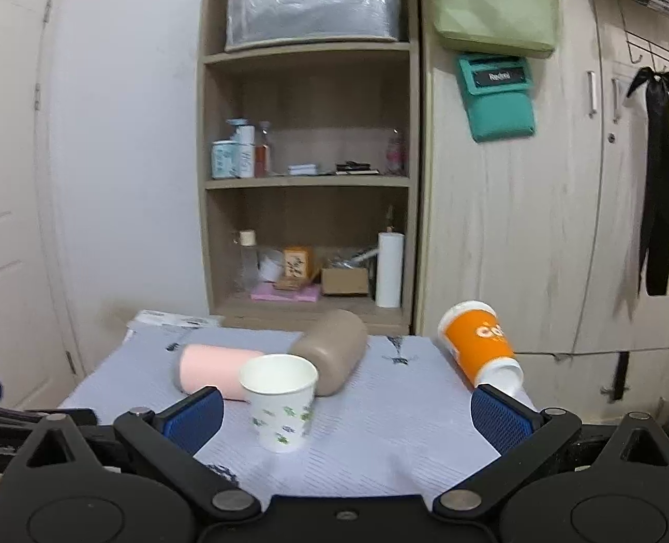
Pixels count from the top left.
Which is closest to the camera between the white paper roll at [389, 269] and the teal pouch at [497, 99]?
teal pouch

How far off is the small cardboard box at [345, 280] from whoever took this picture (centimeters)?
97.5

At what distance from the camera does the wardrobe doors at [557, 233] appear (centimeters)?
70.6

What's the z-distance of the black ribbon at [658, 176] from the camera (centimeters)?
54.1

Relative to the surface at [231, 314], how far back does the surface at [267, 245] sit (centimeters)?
23.1

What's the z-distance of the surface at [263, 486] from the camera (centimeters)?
29.6

